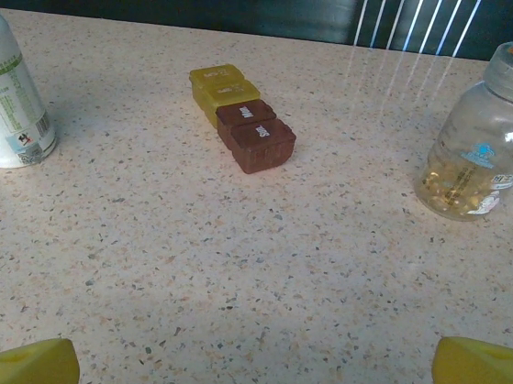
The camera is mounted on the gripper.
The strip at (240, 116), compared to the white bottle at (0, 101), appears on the right side in the image.
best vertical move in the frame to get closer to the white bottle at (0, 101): up
